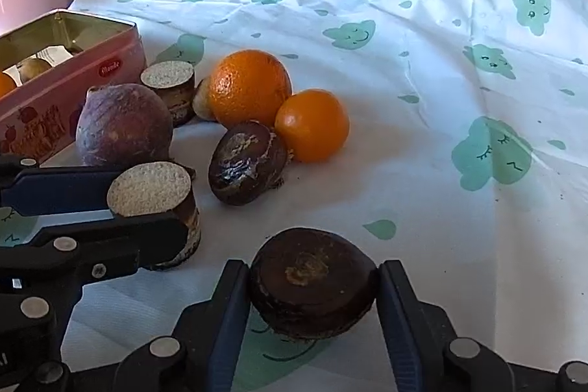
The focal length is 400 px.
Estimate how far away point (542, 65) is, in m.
0.31
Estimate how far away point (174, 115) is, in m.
0.22
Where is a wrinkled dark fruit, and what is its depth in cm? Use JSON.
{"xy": [249, 159], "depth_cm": 16.3}
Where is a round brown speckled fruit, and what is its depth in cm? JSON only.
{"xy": [311, 282], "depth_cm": 10.6}
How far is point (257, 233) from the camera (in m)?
0.17
